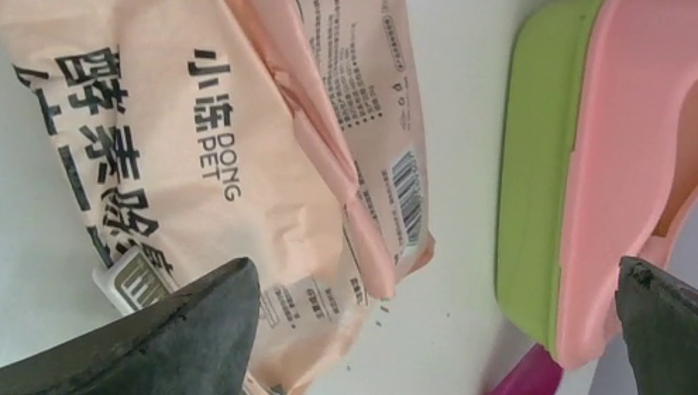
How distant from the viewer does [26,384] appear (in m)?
0.081

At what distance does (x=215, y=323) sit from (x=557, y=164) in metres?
0.408

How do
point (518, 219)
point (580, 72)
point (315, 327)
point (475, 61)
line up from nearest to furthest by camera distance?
point (315, 327) → point (580, 72) → point (475, 61) → point (518, 219)

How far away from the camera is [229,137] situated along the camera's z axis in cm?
23.8

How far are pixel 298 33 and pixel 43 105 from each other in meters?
0.087

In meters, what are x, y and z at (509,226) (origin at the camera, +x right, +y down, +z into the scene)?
(0.148, 0.027, 0.542)

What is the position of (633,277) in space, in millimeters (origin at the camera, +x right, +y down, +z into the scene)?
(64, 18, 128)

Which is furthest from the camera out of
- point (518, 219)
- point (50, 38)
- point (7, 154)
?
point (518, 219)

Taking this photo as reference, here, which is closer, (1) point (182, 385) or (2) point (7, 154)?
(1) point (182, 385)

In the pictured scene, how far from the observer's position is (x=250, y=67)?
0.221 metres

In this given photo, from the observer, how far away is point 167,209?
245 millimetres

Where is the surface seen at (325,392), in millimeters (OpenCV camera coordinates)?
(-15, 138, 436)

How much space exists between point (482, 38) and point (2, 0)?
36.0 centimetres

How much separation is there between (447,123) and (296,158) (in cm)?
24.8

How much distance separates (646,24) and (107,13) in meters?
0.381

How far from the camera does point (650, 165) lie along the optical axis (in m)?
0.434

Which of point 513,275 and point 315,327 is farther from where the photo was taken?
point 513,275

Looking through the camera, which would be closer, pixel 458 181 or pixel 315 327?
pixel 315 327

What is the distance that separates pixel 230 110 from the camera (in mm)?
232

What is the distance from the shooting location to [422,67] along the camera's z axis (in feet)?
1.423

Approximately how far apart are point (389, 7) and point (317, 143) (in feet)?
0.393

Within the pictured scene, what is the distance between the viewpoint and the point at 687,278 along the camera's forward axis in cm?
87.5

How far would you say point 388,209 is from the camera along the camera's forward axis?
1.115ft
